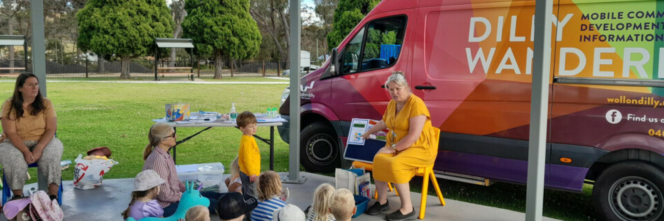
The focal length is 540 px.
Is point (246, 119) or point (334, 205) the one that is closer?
point (334, 205)

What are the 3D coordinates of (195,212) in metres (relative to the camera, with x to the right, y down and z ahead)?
(-0.79, 0.59, 3.16)

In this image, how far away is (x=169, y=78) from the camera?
29422 mm

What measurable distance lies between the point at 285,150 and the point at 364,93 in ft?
10.7

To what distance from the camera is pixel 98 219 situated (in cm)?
457

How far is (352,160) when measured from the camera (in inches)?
241

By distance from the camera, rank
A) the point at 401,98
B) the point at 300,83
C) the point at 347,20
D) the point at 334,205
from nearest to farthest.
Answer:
the point at 334,205 < the point at 401,98 < the point at 300,83 < the point at 347,20

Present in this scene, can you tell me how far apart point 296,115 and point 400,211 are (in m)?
1.70

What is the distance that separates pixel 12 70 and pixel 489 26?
31187 mm

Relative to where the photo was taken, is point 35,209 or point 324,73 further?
point 324,73

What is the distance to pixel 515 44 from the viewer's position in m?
5.03

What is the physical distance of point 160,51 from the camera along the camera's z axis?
29781 mm

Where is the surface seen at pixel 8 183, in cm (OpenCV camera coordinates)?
(-286, 65, 480)

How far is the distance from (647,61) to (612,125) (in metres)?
0.58

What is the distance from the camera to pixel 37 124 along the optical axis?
494cm

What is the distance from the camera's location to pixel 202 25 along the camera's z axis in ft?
98.4

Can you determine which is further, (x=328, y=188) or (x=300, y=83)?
(x=300, y=83)

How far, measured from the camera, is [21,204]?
396 centimetres

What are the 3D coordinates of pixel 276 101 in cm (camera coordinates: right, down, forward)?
(-182, -30, 1789)

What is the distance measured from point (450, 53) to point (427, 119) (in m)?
0.95

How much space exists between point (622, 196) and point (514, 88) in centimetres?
129

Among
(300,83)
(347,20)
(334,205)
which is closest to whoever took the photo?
(334,205)

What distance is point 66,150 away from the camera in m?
8.83
